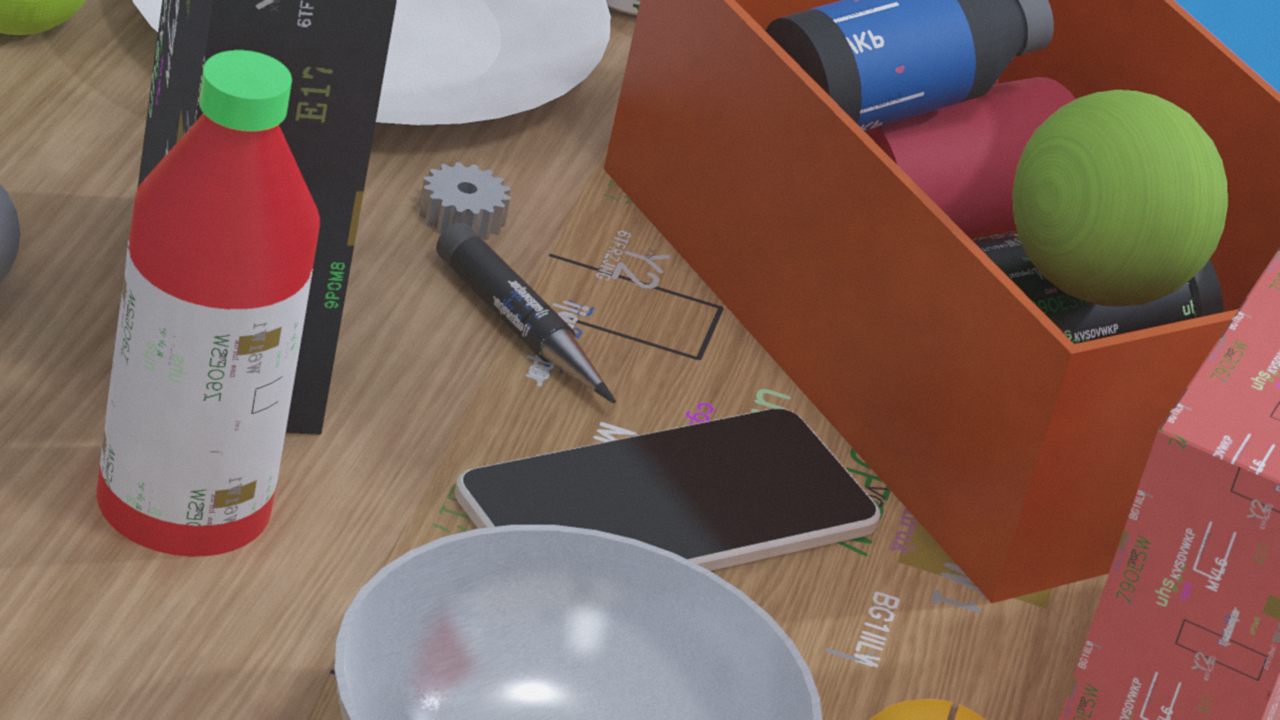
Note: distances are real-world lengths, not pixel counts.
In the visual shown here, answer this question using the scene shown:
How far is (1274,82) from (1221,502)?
2.107ft

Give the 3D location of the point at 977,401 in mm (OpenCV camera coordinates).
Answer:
(127, 16, 1389)

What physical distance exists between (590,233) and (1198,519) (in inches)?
17.79

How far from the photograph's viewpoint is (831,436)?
1.47 m

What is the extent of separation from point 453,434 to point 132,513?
0.15 m

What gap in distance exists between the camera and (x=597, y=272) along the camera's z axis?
1.53 m

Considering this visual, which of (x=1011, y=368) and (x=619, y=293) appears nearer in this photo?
(x=1011, y=368)

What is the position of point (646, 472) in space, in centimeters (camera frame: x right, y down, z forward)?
(0.2, 4.3, 141.5)

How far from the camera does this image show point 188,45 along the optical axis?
135.2 cm

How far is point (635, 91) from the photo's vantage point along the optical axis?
1.56m

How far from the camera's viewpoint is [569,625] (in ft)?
4.29

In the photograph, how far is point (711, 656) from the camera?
4.253 feet

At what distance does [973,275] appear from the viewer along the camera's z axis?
4.517 ft

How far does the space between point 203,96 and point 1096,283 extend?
14.09 inches

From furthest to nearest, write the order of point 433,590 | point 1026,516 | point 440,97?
point 440,97 → point 1026,516 → point 433,590

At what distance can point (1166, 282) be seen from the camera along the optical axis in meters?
1.40

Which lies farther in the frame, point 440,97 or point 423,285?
point 440,97

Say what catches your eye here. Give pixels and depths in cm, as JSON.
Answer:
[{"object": "bottle", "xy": [910, 51], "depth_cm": 150.0}, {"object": "gear", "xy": [464, 199], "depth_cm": 153.2}]
